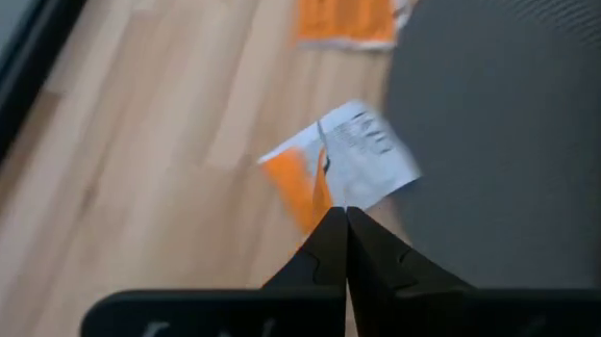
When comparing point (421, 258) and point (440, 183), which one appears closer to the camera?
point (421, 258)

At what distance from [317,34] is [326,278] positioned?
20.9 cm

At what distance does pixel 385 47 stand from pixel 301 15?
0.066m

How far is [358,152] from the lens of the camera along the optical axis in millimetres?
205

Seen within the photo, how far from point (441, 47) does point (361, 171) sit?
107 mm

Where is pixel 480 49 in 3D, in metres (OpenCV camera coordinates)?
(0.124, -0.082, 0.225)

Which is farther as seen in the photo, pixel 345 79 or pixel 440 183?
pixel 345 79

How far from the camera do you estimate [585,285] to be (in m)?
0.180

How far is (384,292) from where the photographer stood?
63 mm

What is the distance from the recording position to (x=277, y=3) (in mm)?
249

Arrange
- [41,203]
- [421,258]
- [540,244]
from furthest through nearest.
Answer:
[41,203] > [540,244] > [421,258]

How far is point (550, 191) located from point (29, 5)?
369mm

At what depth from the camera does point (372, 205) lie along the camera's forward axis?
201 millimetres

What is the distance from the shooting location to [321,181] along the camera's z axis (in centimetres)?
20.8

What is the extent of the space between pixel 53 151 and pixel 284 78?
16.2cm

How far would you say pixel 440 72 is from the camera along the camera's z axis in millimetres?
222

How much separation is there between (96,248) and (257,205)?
4.00 inches

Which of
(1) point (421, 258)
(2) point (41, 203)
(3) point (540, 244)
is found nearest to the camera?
(1) point (421, 258)

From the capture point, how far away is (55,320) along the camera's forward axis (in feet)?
0.656

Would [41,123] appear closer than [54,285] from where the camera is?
No

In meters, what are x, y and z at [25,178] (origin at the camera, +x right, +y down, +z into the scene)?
(-0.180, 0.006, 0.226)

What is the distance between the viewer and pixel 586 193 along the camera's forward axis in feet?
0.636

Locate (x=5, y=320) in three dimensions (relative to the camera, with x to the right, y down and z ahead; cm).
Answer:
(-17.0, 8.8, 20.2)
